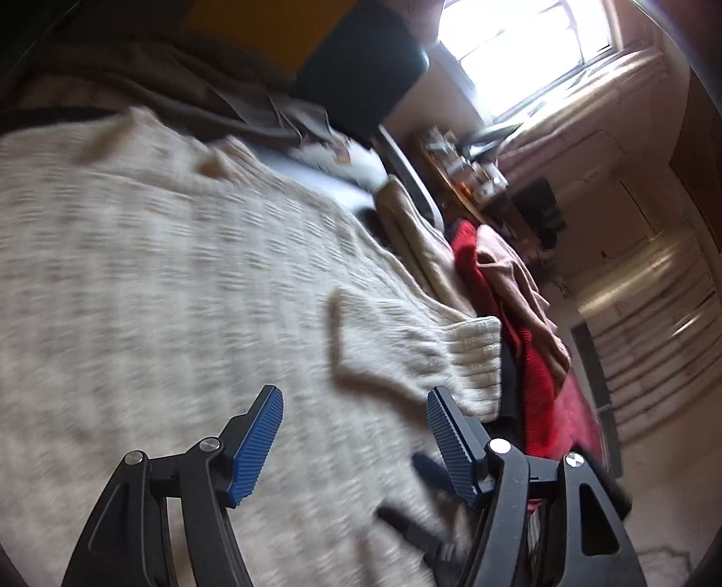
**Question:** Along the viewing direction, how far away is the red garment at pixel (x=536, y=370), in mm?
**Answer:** ~386 millimetres

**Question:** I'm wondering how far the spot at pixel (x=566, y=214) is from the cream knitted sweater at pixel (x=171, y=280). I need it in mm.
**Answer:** ~3149 millimetres

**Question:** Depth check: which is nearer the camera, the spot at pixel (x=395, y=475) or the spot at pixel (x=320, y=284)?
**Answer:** the spot at pixel (x=395, y=475)

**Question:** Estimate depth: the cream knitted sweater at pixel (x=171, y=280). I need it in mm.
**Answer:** ~133 millimetres

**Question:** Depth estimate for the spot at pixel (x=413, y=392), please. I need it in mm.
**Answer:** ~209 millimetres

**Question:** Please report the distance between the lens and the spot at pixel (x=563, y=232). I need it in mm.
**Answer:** ~2155 millimetres

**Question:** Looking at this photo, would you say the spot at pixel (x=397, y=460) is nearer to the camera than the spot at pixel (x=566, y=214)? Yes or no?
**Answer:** yes

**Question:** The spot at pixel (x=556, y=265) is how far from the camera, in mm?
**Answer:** ~2315 millimetres

